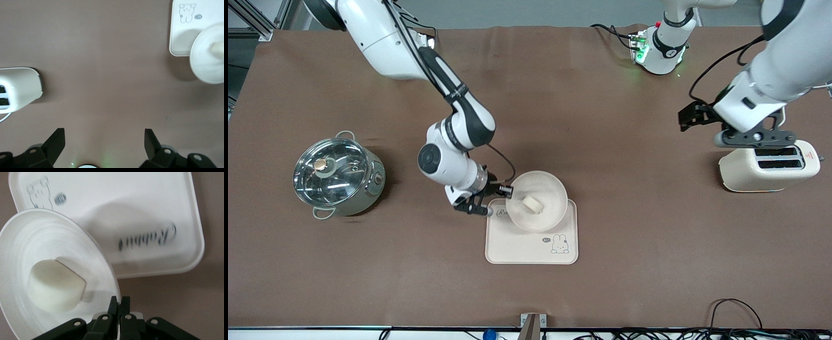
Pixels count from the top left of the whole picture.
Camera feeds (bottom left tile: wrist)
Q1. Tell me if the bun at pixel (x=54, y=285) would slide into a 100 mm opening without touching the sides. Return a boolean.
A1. true

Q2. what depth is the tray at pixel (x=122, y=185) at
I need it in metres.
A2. ~0.207 m

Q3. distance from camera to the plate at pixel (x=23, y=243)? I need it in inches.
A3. ~8.3 in

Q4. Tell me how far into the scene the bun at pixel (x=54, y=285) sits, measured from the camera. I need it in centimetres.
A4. ~17.4 cm

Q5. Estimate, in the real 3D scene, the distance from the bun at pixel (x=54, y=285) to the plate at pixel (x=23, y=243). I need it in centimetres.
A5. ~8.6 cm

